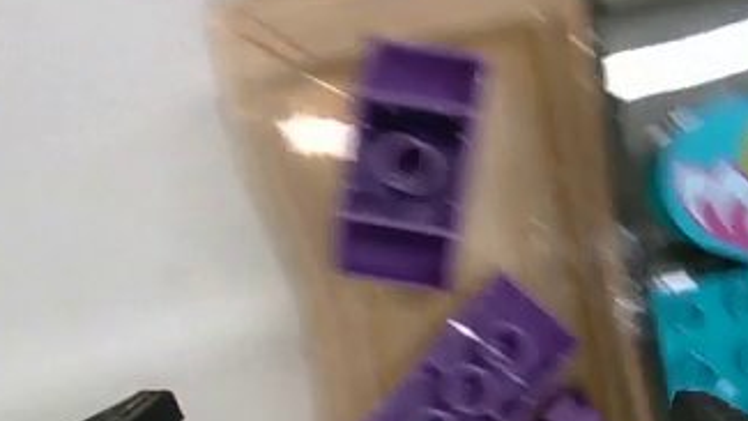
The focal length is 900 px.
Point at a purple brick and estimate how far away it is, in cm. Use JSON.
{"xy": [417, 93], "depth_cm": 21.8}
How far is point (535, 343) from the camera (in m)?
0.244
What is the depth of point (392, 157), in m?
0.219
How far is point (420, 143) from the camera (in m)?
0.217
